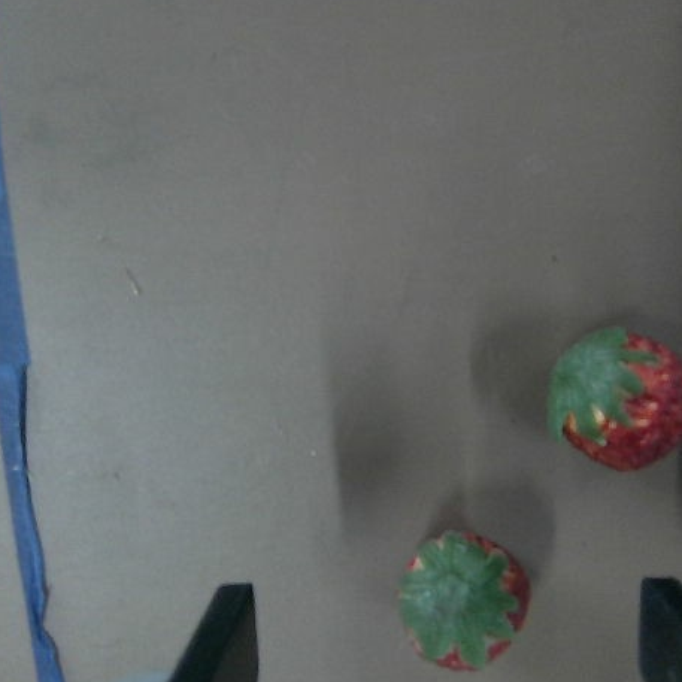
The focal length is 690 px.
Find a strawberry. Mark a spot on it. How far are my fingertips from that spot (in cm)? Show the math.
Where the fingertips would meet: pixel (444, 602), depth ≈ 16.0 cm
Strawberry: pixel (623, 402), depth ≈ 14.7 cm
Forward = object depth − fingertip depth = 14.7 − 16.0 = -1.3 cm
Right of the fingertips ≈ 3.7 cm
Down from the fingertips ≈ -4.7 cm
Total distance = √(forward² + right² + down²) = √((-1.3)² + 3.7² + (-4.7)²) = 6.1 cm
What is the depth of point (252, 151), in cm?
16.0
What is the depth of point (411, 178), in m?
0.163
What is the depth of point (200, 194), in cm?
16.2
